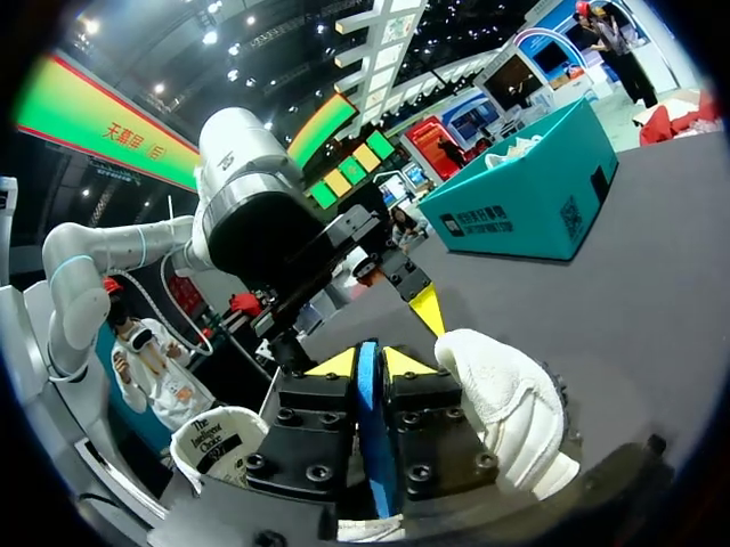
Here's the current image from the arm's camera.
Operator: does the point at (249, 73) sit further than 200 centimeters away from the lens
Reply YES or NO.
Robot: YES.
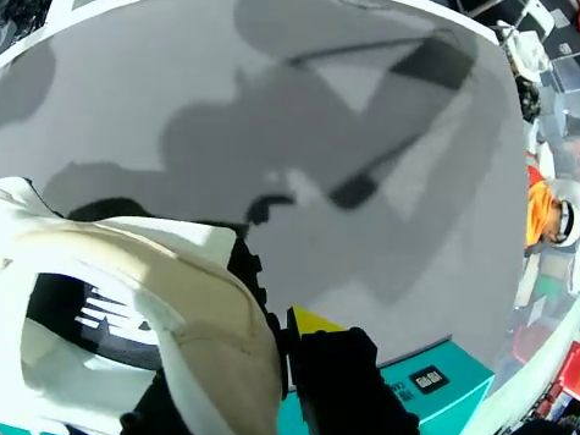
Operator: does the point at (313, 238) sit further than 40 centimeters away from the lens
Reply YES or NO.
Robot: NO.
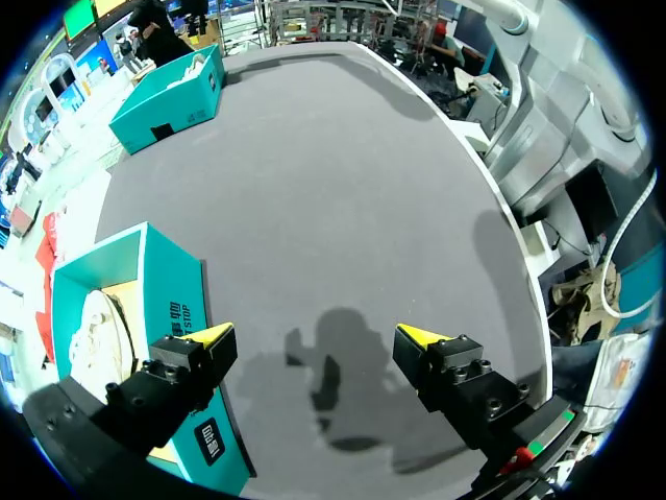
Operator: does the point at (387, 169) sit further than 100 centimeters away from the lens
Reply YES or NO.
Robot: NO.
